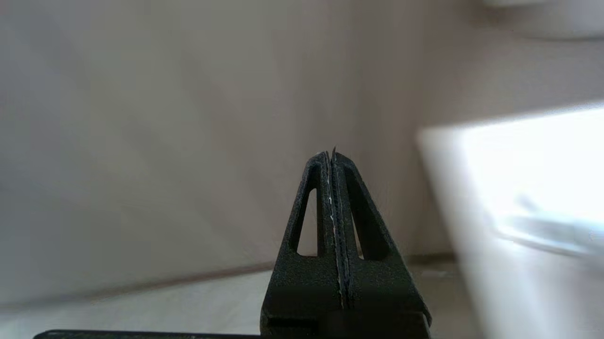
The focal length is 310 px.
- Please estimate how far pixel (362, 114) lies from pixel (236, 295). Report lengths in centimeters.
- ~69.4 cm
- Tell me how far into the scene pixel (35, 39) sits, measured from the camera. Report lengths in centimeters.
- 32.5 cm, roughly.
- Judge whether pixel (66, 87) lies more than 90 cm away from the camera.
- Nope
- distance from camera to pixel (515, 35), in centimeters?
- Looks like 26.8 cm.
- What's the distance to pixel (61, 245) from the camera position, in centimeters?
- It's about 71.0 cm away.
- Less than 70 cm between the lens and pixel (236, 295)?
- Nope
